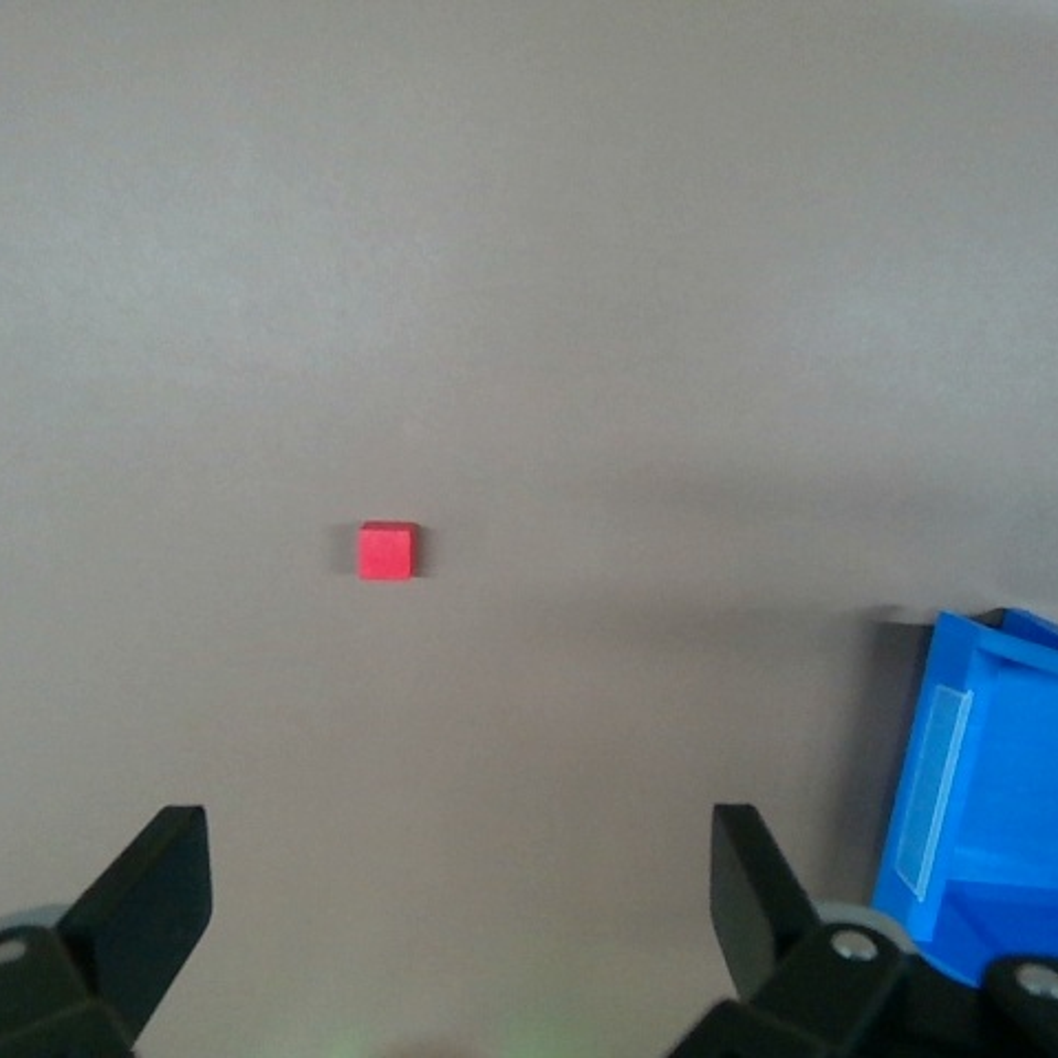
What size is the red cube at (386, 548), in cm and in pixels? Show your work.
True size: about 3.8 cm
Opposite edges: (386, 523), (386, 578)
Size in the image = 578 - 523 = 55 px
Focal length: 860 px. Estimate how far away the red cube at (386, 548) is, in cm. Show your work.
Distance from the camera = focal length * true size / size in the image = 860 * 3.8 / 55 = 59.4 cm
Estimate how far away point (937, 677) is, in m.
0.61
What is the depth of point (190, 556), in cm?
61.5
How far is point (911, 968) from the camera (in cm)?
10.3
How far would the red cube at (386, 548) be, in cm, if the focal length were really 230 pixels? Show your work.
Distance from the camera = focal length * true size / size in the image = 230 * 3.8 / 55 = 15.9 cm
